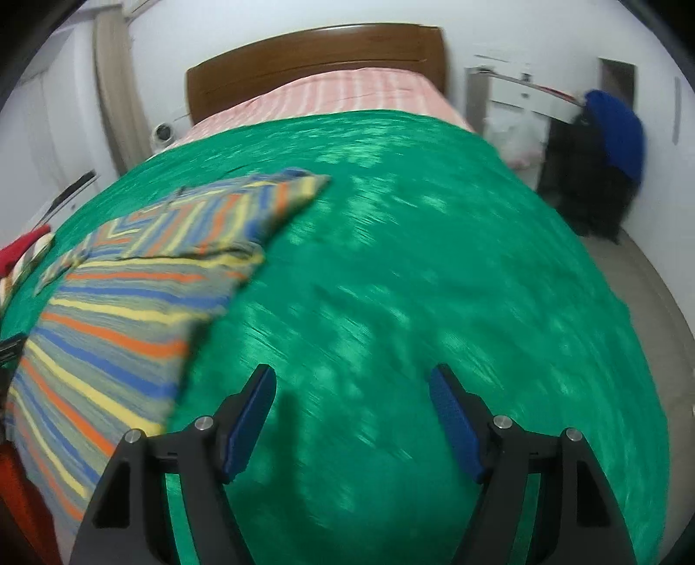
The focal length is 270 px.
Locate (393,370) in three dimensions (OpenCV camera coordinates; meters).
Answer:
(0.022, 0.038, 0.135)

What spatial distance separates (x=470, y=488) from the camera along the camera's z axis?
0.286 ft

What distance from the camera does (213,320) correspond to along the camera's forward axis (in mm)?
172

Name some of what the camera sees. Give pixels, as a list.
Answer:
- sweater [108, 313]

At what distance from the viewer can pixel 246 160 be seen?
465 mm

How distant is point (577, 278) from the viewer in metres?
0.18

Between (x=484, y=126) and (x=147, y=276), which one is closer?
(x=147, y=276)

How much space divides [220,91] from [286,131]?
129.2 cm

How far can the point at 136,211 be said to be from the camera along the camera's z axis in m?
0.37

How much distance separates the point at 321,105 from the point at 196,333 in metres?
1.25

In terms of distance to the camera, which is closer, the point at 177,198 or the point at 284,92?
the point at 177,198

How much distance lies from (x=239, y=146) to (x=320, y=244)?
1.842ft

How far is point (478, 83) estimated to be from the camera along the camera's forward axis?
988 mm

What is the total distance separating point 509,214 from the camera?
0.24 meters

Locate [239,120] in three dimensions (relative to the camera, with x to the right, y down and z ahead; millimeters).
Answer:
(-604, -968, 1149)

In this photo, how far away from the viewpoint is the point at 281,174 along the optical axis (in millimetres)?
339

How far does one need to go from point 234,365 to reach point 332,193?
0.22 meters

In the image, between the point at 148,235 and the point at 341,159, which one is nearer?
the point at 148,235
